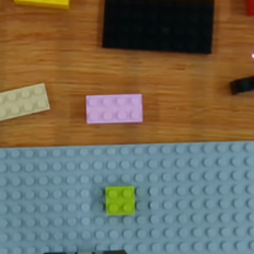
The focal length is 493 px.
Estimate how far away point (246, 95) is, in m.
0.291
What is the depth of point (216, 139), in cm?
29.0
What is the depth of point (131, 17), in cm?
29.0
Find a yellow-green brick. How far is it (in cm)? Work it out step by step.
Pixel: (119, 200)
Opposite edges: (105, 200), (134, 200)
Apparent size = 134 - 105 = 29 px
Real size: about 1.6 cm
Depth = focal length * real size / apparent size = 493 * 1.6 / 29 = 27.2 cm
